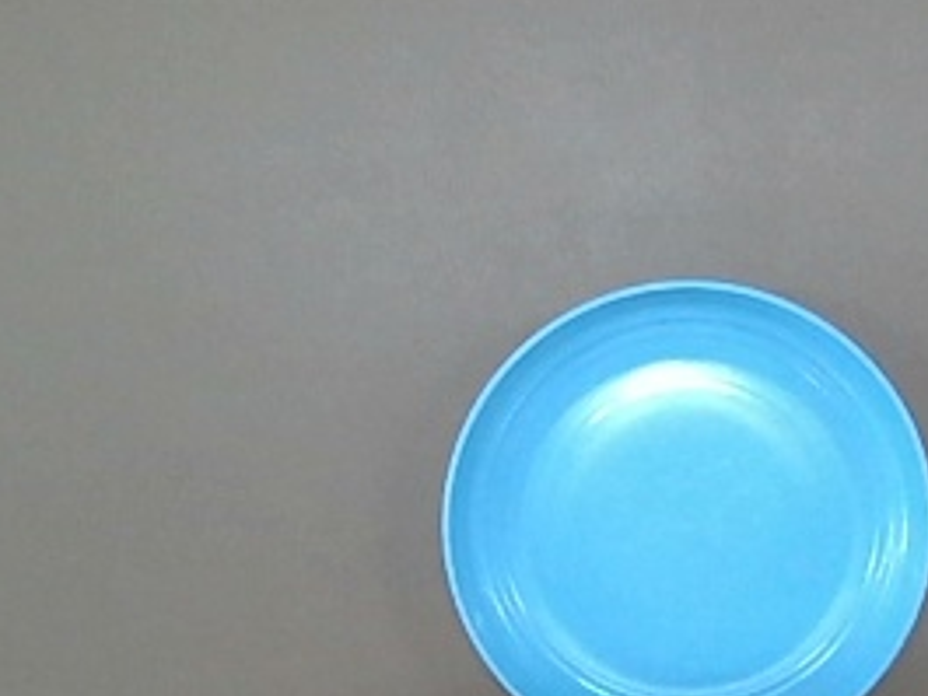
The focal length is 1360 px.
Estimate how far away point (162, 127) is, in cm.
55.3
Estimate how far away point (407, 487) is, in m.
0.57
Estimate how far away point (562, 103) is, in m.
0.55
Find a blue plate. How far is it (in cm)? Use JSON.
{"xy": [688, 498], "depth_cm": 56.4}
